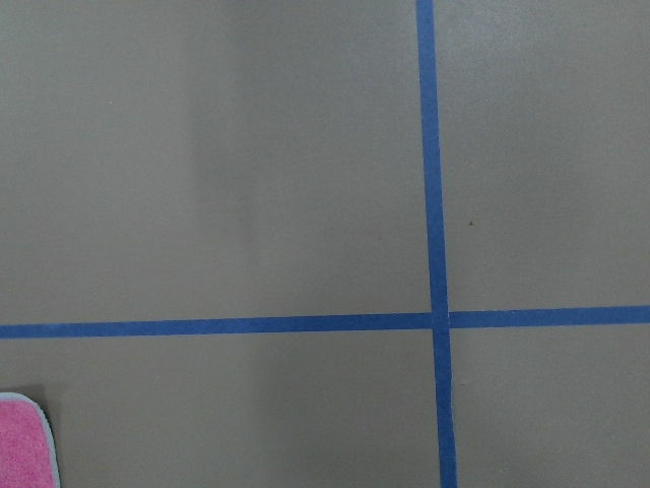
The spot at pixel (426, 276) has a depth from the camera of 28.6 centimetres.
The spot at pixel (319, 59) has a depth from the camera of 29.7 centimetres.
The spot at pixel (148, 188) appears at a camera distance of 32.0 centimetres.
